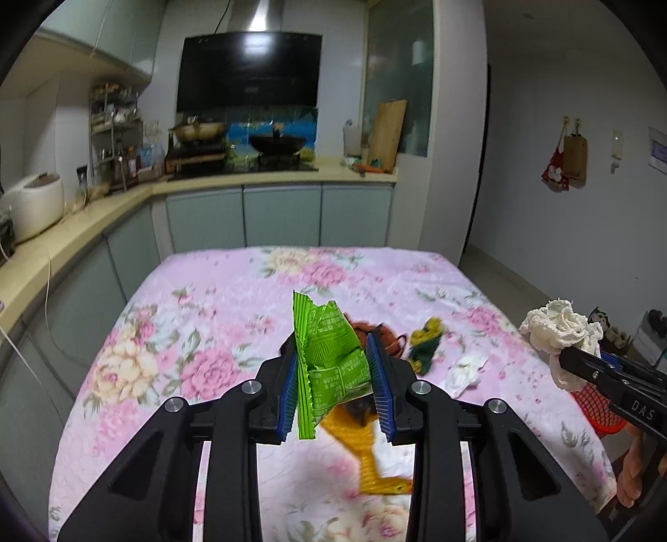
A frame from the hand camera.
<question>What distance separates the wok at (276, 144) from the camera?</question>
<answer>about 113 centimetres</answer>
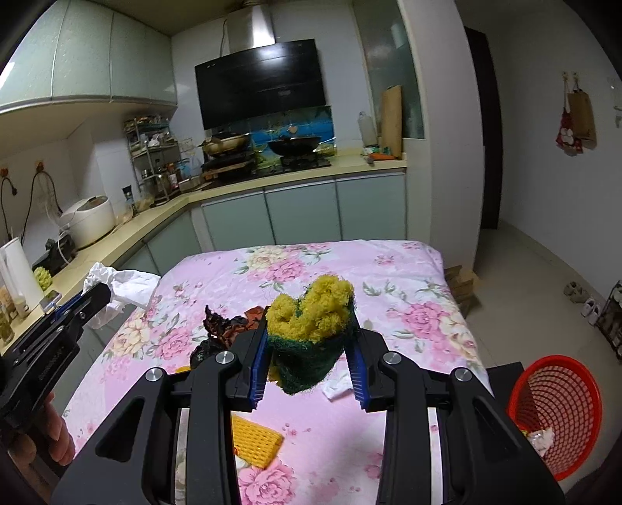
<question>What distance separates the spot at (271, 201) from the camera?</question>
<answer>about 120 centimetres</answer>
